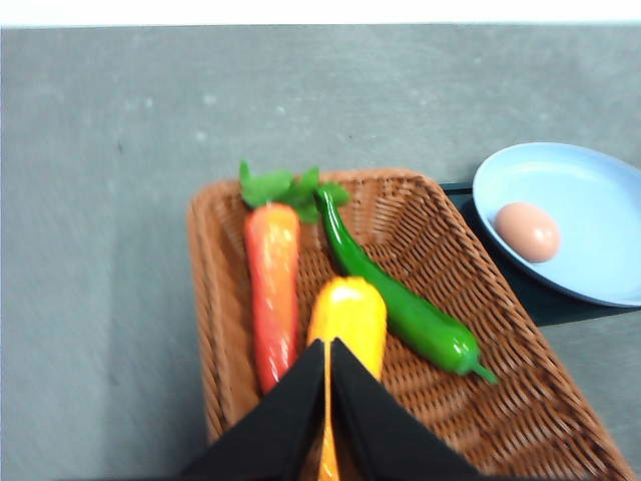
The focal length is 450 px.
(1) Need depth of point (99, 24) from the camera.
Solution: Approximately 62.4 centimeters.
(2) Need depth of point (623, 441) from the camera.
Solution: Approximately 30.9 centimeters.
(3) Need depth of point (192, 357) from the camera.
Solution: Approximately 31.3 centimeters.
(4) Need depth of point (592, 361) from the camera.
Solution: Approximately 35.0 centimeters.
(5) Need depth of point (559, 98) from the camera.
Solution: Approximately 64.3 centimeters.
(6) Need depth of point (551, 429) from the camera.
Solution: Approximately 25.7 centimeters.
